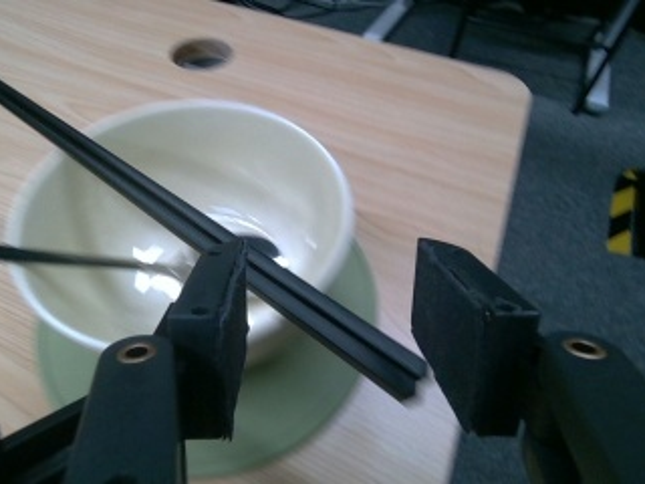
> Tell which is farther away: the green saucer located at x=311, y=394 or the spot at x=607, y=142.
the spot at x=607, y=142
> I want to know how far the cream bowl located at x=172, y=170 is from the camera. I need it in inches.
8.0in
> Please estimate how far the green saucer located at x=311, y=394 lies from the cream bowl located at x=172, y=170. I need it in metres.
0.121m
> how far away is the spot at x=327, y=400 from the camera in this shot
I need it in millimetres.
187mm
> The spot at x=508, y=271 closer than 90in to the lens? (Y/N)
Y
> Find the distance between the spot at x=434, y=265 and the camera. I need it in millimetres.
87mm
